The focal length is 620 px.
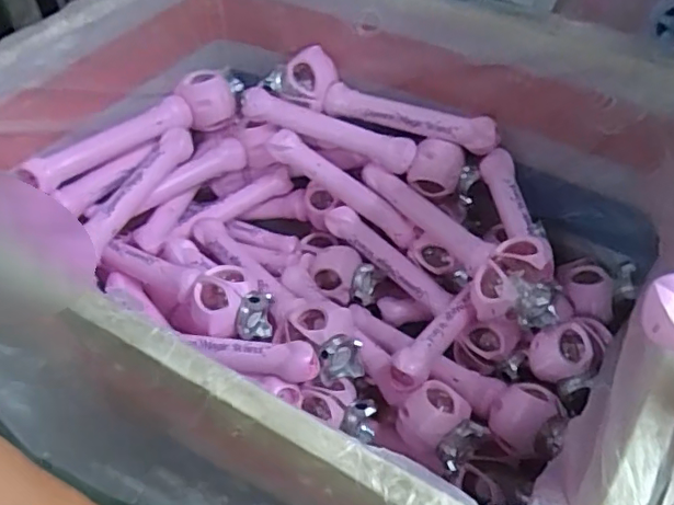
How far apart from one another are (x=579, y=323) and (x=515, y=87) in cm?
31.4

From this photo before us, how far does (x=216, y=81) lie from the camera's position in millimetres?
946

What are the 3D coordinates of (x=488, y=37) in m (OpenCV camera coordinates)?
(0.189, -0.265, 0.813)

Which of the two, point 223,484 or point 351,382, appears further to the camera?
point 351,382

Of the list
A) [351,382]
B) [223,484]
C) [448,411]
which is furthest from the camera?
[351,382]

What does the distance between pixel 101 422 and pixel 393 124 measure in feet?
1.900

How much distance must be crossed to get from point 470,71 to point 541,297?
0.314 metres

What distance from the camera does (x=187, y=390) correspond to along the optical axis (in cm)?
45.8

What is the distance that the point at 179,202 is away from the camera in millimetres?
940

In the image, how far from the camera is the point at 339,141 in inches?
38.21

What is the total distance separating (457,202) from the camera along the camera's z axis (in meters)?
0.943

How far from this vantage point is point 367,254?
3.071 feet

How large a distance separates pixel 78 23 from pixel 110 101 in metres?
0.104

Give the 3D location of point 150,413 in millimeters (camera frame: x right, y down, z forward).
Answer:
(-172, 149, 558)

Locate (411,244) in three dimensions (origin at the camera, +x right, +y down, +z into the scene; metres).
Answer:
(0.110, -0.009, 0.923)

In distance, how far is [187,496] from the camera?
1.881 feet

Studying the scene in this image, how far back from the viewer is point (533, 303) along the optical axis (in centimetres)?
74.5

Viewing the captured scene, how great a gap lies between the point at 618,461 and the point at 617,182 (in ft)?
1.667

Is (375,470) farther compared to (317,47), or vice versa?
(317,47)

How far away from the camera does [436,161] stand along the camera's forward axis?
90.1cm

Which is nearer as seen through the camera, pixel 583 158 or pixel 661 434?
pixel 661 434

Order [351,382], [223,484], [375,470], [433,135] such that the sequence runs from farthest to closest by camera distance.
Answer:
[433,135]
[351,382]
[223,484]
[375,470]

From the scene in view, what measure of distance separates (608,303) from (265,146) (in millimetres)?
541
